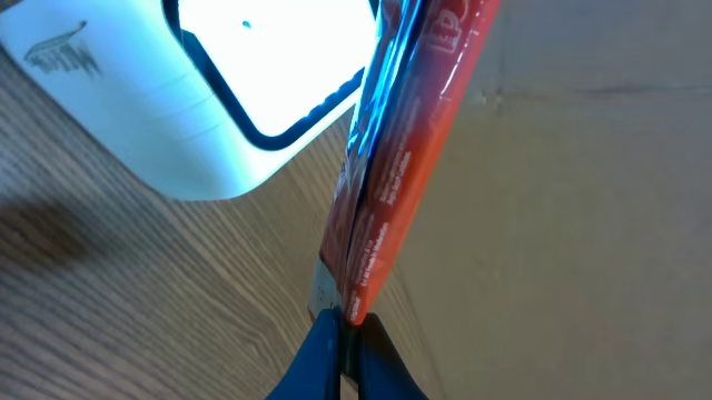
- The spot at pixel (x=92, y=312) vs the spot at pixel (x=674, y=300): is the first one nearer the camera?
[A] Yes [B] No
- [A]
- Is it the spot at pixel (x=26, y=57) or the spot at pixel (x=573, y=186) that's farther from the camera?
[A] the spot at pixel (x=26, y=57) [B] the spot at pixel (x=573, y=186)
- [B]
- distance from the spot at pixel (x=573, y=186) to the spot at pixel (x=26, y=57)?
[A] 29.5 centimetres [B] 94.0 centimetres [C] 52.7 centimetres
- [A]
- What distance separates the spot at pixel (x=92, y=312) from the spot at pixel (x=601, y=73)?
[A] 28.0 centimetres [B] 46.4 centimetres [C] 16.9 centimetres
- [A]
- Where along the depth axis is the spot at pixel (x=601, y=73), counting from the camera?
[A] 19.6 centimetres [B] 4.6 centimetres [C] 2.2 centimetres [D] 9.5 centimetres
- [A]
